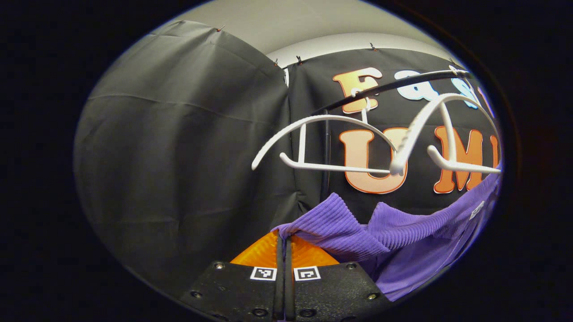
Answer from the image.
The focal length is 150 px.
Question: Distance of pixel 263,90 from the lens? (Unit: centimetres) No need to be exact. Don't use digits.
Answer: sixty-six centimetres

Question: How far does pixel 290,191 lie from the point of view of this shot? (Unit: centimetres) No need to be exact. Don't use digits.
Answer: sixty-eight centimetres

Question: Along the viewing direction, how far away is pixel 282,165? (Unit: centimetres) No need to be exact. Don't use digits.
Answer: seventy centimetres

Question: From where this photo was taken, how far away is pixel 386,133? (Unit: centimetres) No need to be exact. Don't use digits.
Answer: forty-five centimetres

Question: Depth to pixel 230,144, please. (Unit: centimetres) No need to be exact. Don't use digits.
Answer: forty-eight centimetres

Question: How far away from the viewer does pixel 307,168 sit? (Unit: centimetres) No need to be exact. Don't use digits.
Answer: seventeen centimetres

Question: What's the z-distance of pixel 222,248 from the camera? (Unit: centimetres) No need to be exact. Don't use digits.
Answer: thirty-eight centimetres

